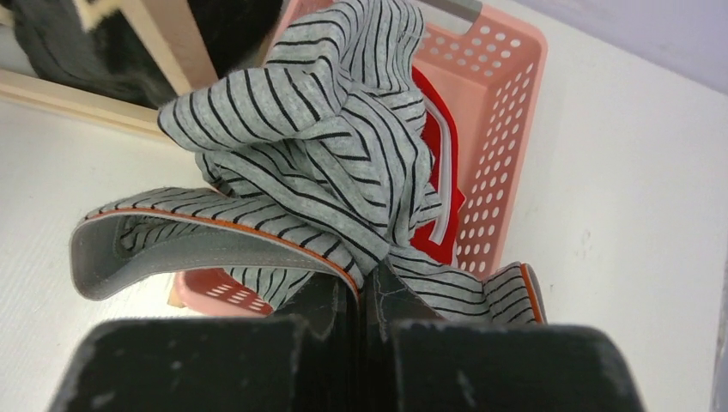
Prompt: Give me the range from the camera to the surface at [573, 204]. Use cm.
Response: 38.5

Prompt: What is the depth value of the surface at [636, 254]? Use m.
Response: 0.388

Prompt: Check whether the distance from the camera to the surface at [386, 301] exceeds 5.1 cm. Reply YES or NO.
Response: YES.

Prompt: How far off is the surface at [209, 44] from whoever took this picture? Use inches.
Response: 10.0

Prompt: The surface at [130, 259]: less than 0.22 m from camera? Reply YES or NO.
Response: YES.

